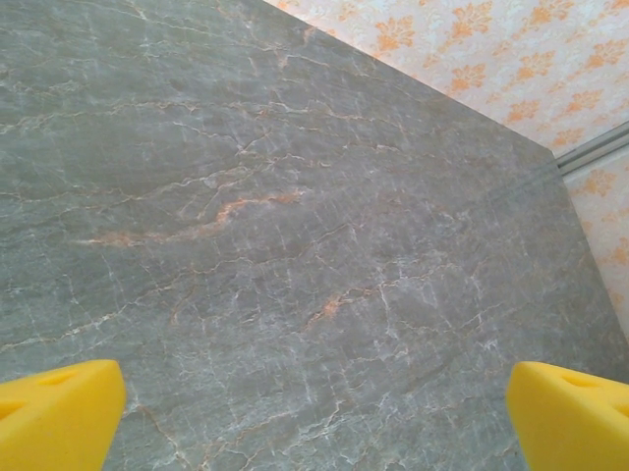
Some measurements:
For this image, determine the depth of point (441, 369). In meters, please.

Point (441, 369) lies at roughly 0.356 m from the camera.

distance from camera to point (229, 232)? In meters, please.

The camera sees point (229, 232) at a depth of 0.291 m.

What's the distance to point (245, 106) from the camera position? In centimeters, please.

Relative to the camera, point (245, 106) sits at a depth of 34.9 cm.

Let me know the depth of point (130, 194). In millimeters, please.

Relative to the camera, point (130, 194) sits at a depth of 261 mm.

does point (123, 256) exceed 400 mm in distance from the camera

no

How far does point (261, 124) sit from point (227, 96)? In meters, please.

From point (227, 96) to point (261, 124) it is 0.038 m.

